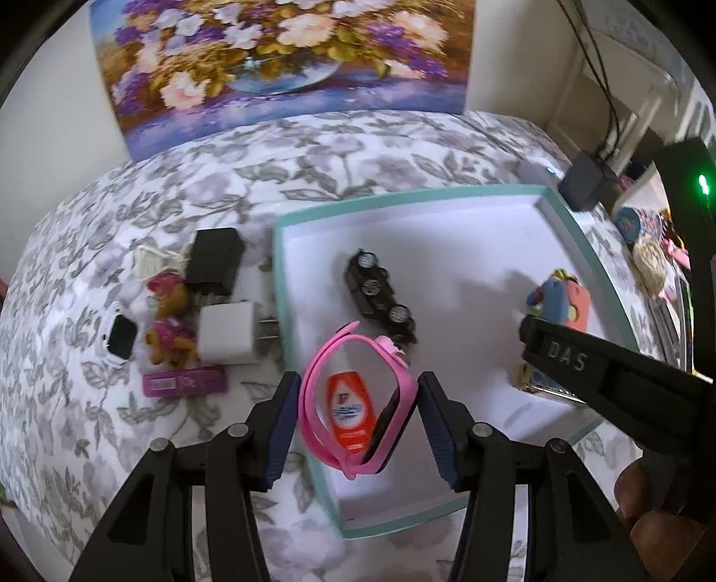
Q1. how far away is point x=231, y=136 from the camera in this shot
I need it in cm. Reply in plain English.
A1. From the lens, point x=231, y=136 is about 32.0cm away.

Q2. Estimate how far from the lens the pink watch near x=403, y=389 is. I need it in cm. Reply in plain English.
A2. The picture puts the pink watch near x=403, y=389 at a depth of 10.8cm.

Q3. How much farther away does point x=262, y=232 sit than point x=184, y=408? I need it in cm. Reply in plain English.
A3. Relative to the camera, point x=262, y=232 is deeper than point x=184, y=408 by 6.4cm.

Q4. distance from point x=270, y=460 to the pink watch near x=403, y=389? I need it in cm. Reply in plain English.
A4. Point x=270, y=460 and the pink watch near x=403, y=389 sit about 6.0cm from each other.

